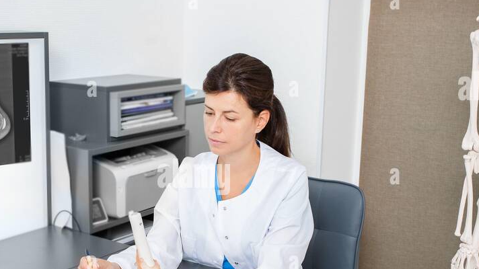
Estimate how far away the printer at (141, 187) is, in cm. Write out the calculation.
Opposite edges: (93, 169), (177, 169)
True span ≈ 33.6 cm
Span in pixels = 177 - 93 = 84 px
Focal length ≈ 720 px
Depth = focal length × true span / span in pixels = 720 × 33.6 / 84 = 288.0 cm
